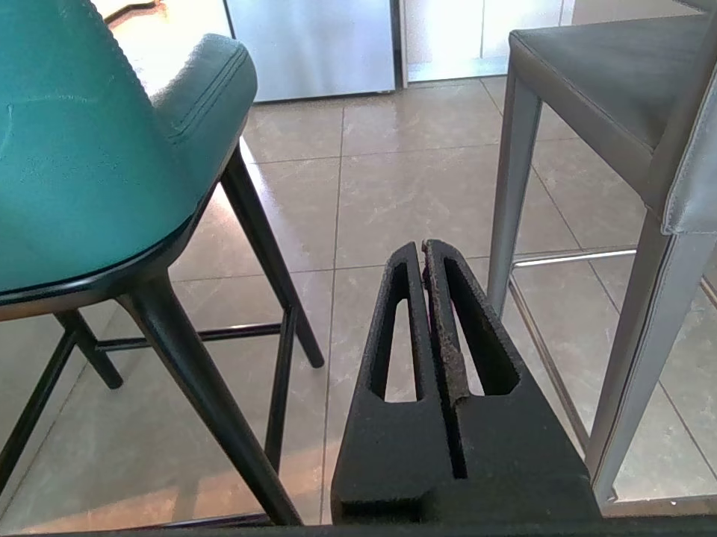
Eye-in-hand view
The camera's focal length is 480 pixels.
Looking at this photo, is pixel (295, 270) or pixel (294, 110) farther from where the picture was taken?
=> Between pixel (295, 270) and pixel (294, 110), the object deeper in the scene is pixel (294, 110).
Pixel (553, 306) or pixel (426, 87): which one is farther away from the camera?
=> Out of pixel (553, 306) and pixel (426, 87), the one further from the camera is pixel (426, 87).
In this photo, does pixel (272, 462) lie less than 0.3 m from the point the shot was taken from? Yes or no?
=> no
